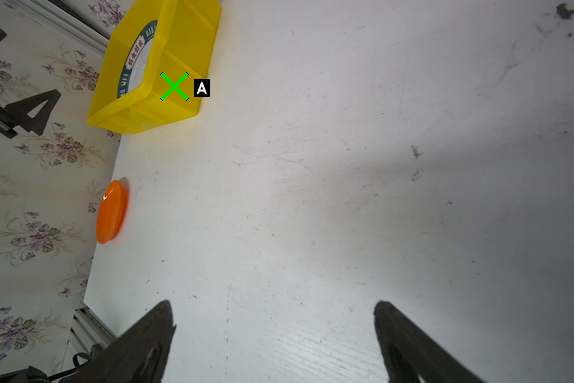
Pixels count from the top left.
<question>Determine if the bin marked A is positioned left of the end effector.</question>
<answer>Yes.</answer>
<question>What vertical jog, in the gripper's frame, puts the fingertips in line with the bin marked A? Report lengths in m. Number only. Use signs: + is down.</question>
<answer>-0.071</answer>
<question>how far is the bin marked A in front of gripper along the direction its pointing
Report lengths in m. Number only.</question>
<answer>0.321</answer>
